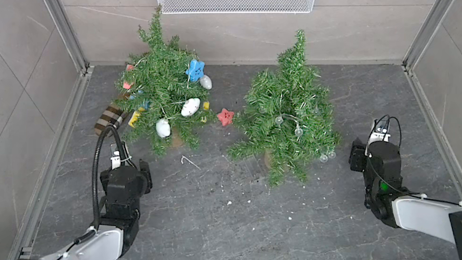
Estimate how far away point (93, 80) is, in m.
1.194
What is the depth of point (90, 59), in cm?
125.9
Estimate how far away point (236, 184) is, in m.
0.944
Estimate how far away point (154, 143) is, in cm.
89.8
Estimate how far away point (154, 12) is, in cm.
70.9
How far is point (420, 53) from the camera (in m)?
1.214
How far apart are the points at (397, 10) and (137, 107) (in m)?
0.863
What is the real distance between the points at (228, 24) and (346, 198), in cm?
64.5
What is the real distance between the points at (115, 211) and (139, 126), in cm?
22.4
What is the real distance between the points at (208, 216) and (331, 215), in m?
0.319
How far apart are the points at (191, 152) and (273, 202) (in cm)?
27.3
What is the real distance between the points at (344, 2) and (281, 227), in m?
0.702
